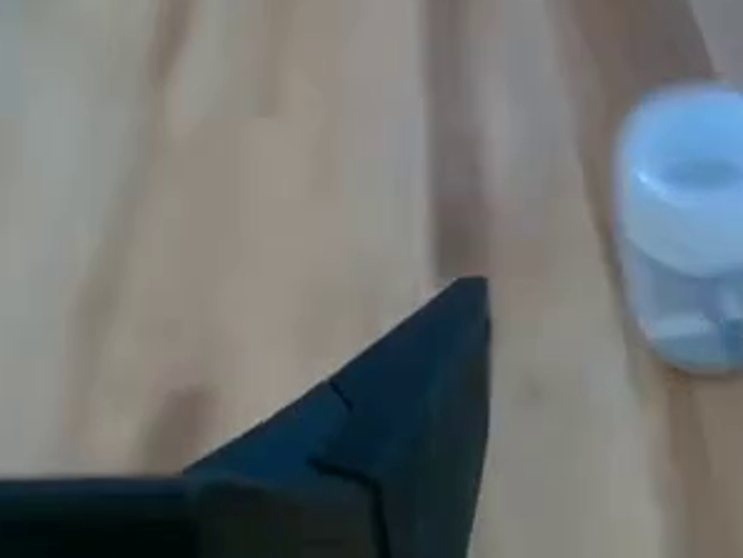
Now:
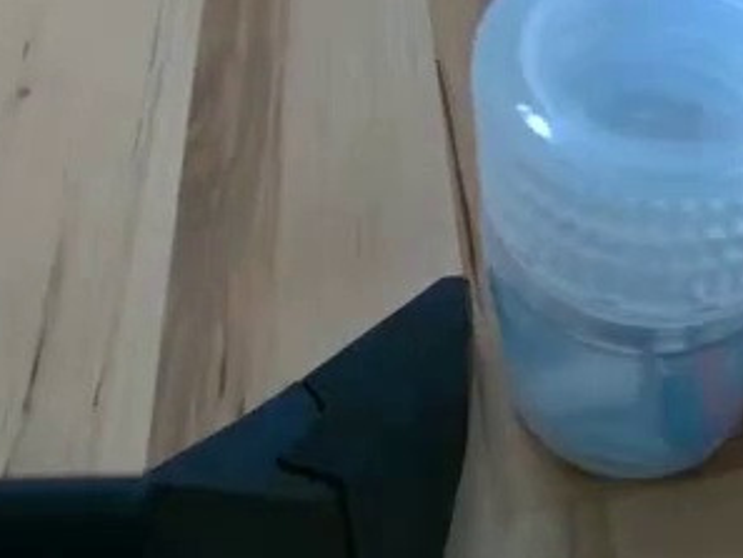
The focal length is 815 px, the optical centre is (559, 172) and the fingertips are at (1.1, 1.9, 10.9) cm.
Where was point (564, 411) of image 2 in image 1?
[666, 334]
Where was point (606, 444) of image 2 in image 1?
[690, 351]
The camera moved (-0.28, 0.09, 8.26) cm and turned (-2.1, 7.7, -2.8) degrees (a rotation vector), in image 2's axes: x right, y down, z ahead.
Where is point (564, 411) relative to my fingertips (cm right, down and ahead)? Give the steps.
Match in image 1: (666, 334)
Lens distortion: small
Corrected for the turn = (666, 334) rotated by (2.1, -7.7, 2.8) degrees = (548, 304)
Shift in y = 304 - 411 = -107 px
Pixels from centre = 304 - 172 = 132 px
Depth = (focal length * move down - pixels from centre * move ahead) / shift = (815 * 0.09 - 132 * 8.26) / (-107) = (73.35 - 1090.32) / (-107) = -1016.97 / (-107) = 9.5 cm
Right of the camera = (x - centre x) * depth / focal length = (564 - 559) * 9.5 / 815 = 0.1 cm
Down from the camera = (y - centre y) * depth / focal length = (411 - 172) * 9.5 / 815 = 2.8 cm
From the fingertips = (right, down, depth) - fingertips = (0.1, 2.8, 9.5) - (1.1, 1.9, 10.9) = (-1.0, 0.9, -1.4) cm
Between the fingers? yes
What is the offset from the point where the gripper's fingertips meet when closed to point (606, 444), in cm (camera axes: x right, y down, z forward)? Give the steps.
Match in image 1: (690, 351)
Lens distortion: small
Corrected for the turn = (690, 351) rotated by (2.1, -7.7, 2.8) degrees = (571, 321)
Shift in y = 321 - 444 = -123 px
Pixels from centre = 321 - 172 = 149 px
Depth = (focal length * move down - pixels from centre * move ahead) / shift = (815 * 0.09 - 149 * 8.26) / (-123) = (73.35 - 1230.74) / (-123) = -1157.39 / (-123) = 9.4 cm
Right of the camera = (x - centre x) * depth / focal length = (606 - 559) * 9.4 / 815 = 0.5 cm
Down from the camera = (y - centre y) * depth / focal length = (444 - 172) * 9.4 / 815 = 3.1 cm
From the fingertips = (right, down, depth) - fingertips = (0.5, 3.1, 9.4) - (1.1, 1.9, 10.9) = (-0.6, 1.2, -1.5) cm
Between the fingers? yes
